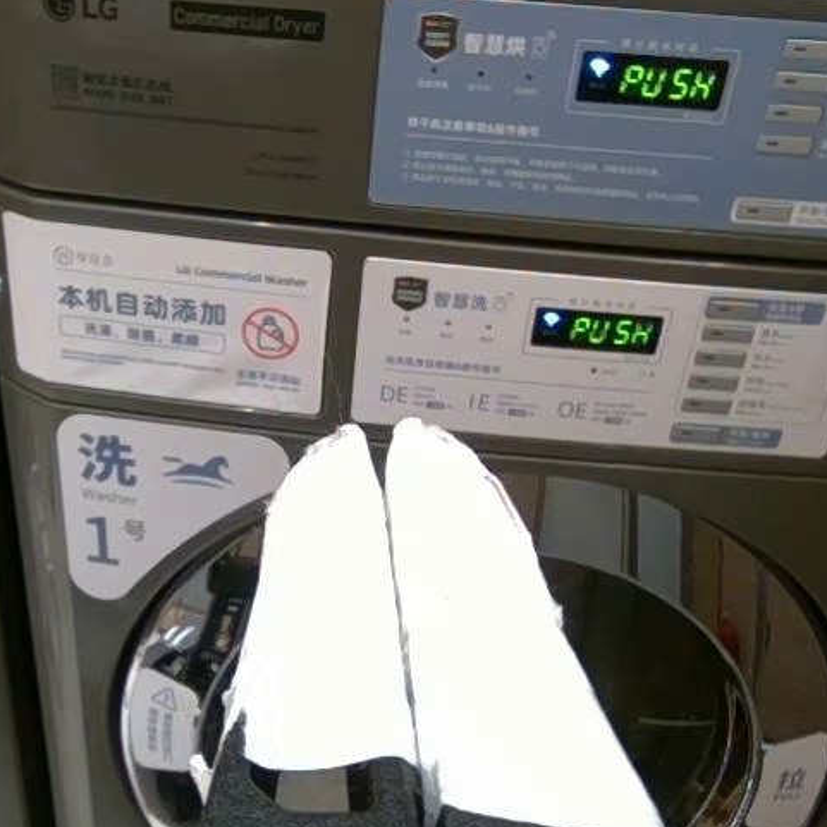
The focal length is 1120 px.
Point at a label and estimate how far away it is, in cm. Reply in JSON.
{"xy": [150, 312], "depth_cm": 65.2}
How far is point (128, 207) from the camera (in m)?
0.62
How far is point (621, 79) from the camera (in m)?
0.54
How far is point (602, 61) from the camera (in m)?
0.54
